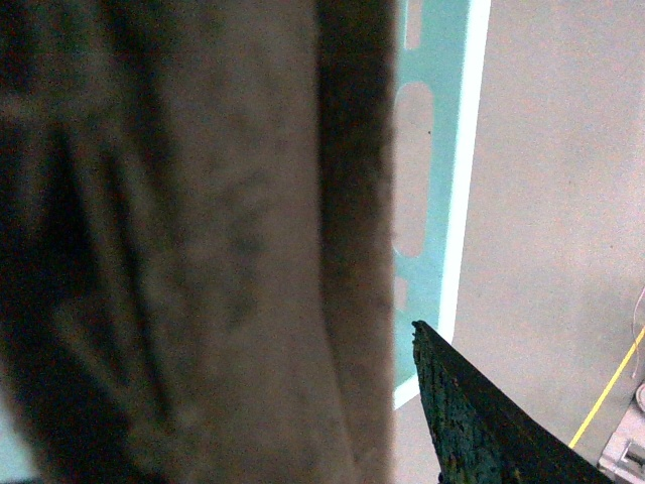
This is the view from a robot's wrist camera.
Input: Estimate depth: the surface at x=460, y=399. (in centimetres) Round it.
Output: Approximately 8 centimetres
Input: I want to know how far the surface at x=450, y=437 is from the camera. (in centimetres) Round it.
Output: Approximately 8 centimetres
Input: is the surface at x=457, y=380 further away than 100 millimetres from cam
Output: No
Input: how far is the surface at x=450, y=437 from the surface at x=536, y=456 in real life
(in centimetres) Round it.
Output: Approximately 2 centimetres
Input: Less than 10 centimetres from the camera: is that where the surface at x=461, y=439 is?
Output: Yes
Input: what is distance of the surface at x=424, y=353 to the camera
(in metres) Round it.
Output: Approximately 0.09 metres
